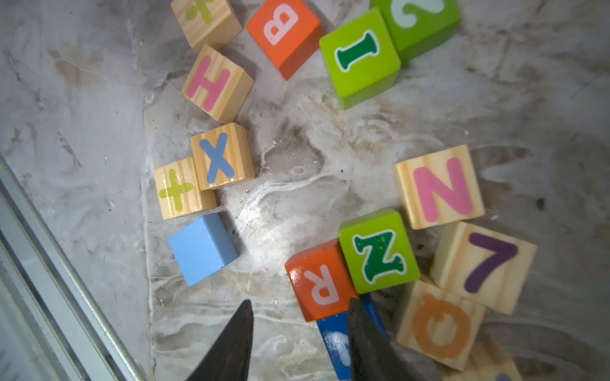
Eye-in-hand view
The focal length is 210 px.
Horizontal and vertical move so the jaws point at the blue block located at <202, 245>? Report lengths in centimeters. Answer in a sentence.

Aligning the claw with the blue block located at <202, 245> in the tool frame takes 5.7 centimeters left and 0.7 centimeters up.

What depth would a depth sensor at the camera report for the blue block located at <202, 245>? Report lengths in centimeters. Answer in a sentence.

The depth at the blue block located at <202, 245> is 12.2 centimeters.

